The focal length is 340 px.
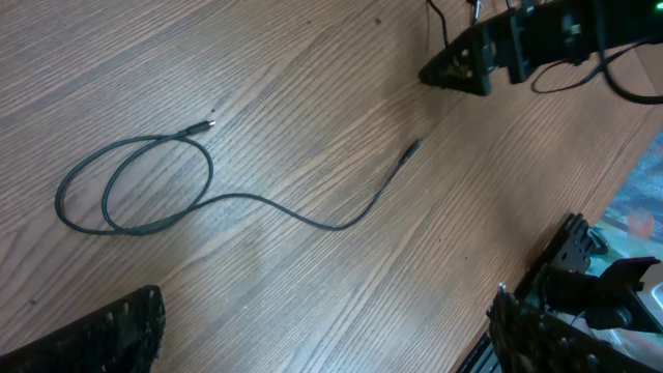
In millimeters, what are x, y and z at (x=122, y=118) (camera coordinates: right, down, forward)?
(-220, -72, 350)

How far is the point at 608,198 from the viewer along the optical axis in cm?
64.0

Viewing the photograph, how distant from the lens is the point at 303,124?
0.424 meters

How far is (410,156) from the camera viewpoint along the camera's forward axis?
0.479 m

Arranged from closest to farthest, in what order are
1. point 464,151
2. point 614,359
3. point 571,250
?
1. point 614,359
2. point 464,151
3. point 571,250

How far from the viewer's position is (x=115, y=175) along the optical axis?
1.123ft

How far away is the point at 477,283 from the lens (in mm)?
505

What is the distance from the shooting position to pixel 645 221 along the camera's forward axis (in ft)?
3.077

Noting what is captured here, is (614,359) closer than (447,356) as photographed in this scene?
Yes

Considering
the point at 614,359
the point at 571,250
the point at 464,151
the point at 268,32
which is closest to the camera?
the point at 614,359

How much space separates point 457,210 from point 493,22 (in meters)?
0.268

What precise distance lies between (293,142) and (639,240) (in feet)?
3.638

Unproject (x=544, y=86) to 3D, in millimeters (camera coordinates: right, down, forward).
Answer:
(379, -180, 597)

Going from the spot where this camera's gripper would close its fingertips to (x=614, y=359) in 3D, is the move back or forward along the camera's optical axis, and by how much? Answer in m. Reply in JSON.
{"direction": "back", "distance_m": 0.036}

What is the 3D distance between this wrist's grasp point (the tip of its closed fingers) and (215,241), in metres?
0.309

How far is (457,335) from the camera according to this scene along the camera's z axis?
1.591ft

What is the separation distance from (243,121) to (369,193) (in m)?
0.184

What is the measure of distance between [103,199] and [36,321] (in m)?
0.124

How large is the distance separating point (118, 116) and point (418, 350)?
0.466 metres

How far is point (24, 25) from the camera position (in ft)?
1.069

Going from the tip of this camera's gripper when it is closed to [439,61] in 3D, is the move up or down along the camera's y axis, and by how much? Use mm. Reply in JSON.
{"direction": "up", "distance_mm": 168}

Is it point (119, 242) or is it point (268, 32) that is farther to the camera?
point (268, 32)

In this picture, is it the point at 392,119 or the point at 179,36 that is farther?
the point at 392,119

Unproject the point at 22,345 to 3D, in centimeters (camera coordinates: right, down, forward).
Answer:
(-28.4, 14.5, 30.6)

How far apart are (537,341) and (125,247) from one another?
0.372m

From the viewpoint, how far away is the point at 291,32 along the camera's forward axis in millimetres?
427

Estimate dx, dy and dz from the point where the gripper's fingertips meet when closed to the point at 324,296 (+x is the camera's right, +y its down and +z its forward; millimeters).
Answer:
(-9, 102, 321)
